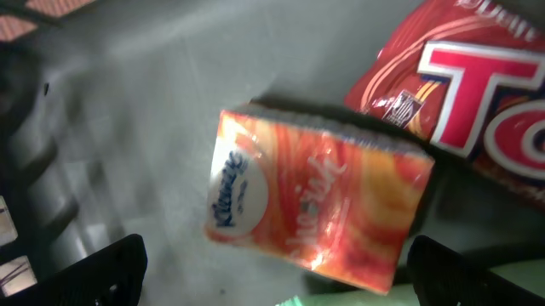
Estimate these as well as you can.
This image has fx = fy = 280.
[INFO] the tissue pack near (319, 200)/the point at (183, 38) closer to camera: The tissue pack near (319, 200).
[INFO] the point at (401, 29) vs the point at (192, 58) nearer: The point at (401, 29).
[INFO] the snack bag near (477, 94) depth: 0.084 metres.
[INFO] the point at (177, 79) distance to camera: 0.128 metres.
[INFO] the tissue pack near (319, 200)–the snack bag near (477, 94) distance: 0.059 metres.
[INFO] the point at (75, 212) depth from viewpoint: 0.159 metres.
